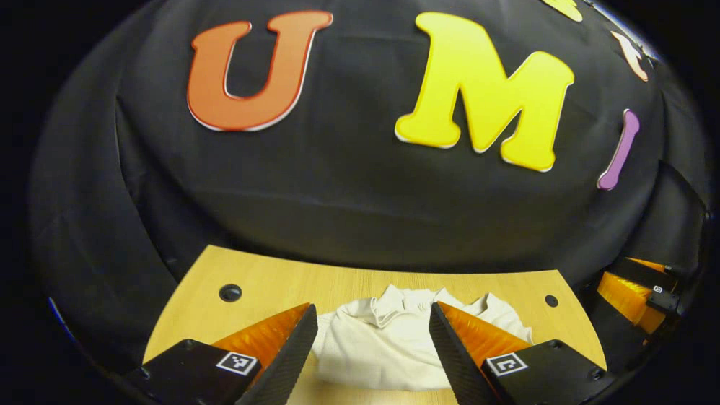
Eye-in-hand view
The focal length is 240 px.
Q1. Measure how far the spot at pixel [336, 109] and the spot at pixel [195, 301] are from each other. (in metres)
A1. Around 0.459 metres

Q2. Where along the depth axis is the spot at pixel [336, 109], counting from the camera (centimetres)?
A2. Around 32.6 centimetres

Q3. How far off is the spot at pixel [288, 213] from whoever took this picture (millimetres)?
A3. Around 427 millimetres

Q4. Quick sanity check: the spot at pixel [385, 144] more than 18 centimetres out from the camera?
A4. Yes

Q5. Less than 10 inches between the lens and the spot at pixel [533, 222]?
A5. No

